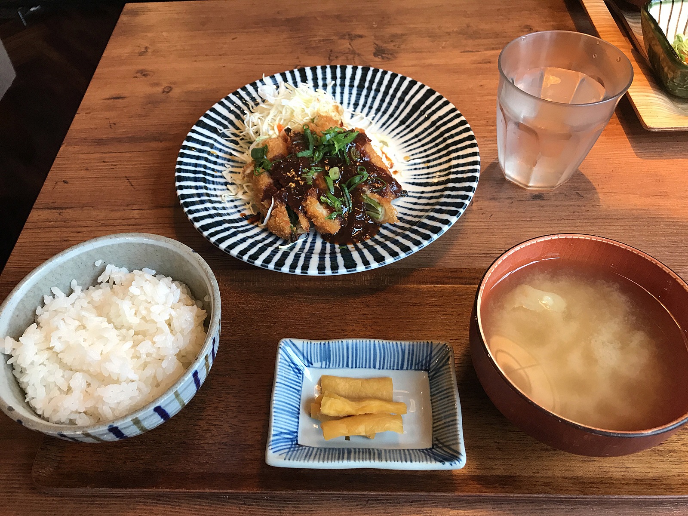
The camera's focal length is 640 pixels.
> Which is further into the scene, the fried pork cutlet or the rectangular small dish?
fried pork cutlet
> What's the distance between the point at (x=316, y=422) and the dark brown miso sauce at (x=348, y=170) (millimetres)? Digits only.
188
> Please tell me the depth of the dark brown miso sauce at (x=348, y=170) as seen from the camera. I need it in millimetres. Digits only.
456
> From the camera, how far is the shredded cabbage at (x=292, y=117) (millimetres)? Digits only.
497
> What's the distance to the point at (x=658, y=100) from the camera position (millimetres)? Digits only.
489
> Depth-wise, the point at (x=316, y=422) or the point at (x=355, y=177): which comes first?
point at (x=316, y=422)
> The clear glass tumbler at (x=554, y=103) from the rectangular small dish at (x=367, y=360), distance (millimetres)? Digits only.
203
